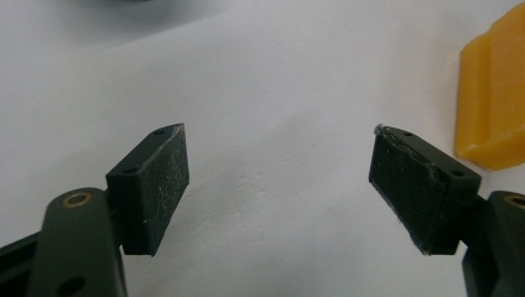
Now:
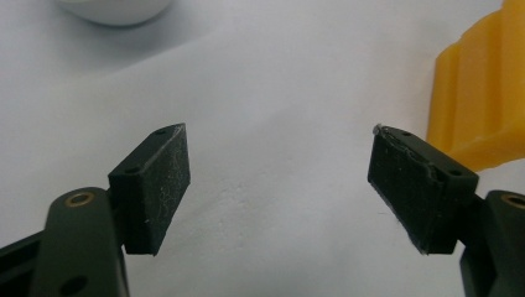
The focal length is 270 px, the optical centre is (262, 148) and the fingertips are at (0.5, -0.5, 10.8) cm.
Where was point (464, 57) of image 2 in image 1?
[497, 47]
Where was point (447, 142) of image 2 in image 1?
[482, 134]
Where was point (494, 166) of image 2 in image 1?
out of view
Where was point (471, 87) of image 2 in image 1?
[512, 74]
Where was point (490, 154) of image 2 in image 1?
out of view
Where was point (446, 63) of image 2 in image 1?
[473, 55]
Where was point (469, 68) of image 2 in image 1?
[508, 56]
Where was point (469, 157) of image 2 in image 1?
[509, 150]
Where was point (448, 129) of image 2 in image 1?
[483, 120]
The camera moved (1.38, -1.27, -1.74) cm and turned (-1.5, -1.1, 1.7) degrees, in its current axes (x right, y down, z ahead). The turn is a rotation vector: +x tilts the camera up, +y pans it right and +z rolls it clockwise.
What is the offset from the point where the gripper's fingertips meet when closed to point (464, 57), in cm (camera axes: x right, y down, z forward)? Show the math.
Match in image 1: (497, 47)
Lens distortion: small
Corrected for the turn = (497, 47) rotated by (1.5, 1.1, -1.7) degrees = (506, 30)
Shift in x = 506 − 464 = 42 px
Pixels from centre = 506 − 262 = 244 px
Depth = (focal length × move right − pixels from centre × move ahead) / shift = (270 × 1.38 − 244 × (-1.74)) / 42 = (372.6 − (-424.56)) / 42 = 797.16 / 42 = 19.0 cm
Right of the camera ≈ 14.4 cm
Down from the camera ≈ -6.5 cm
From the fingertips = (right, down, depth) − fingertips = (14.4, -6.5, 19.0) − (0.5, -0.5, 10.8) = (13.9, -6.0, 8.2) cm
Between the fingers? no
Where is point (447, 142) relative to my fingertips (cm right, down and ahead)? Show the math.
Match in image 1: (482, 134)
Lens distortion: small
Corrected for the turn = (482, 134) rotated by (1.5, 1.1, -1.7) degrees = (491, 120)
Shift in x = 491 − 447 = 44 px
Pixels from centre = 491 − 262 = 229 px
Depth = (focal length × move right − pixels from centre × move ahead) / shift = (270 × 1.38 − 229 × (-1.74)) / 44 = (372.6 − (-398.46)) / 44 = 771.06 / 44 = 17.5 cm
Right of the camera = (x − centre x) × depth / focal length = (447 − 262) × 17.5 / 270 = 12.0 cm
Down from the camera = (y − centre y) × depth / focal length = (142 − 148) × 17.5 / 270 = -0.4 cm
From the fingertips = (right, down, depth) − fingertips = (12.0, -0.4, 17.5) − (0.5, -0.5, 10.8) = (11.5, 0.1, 6.7) cm
Between the fingers? no
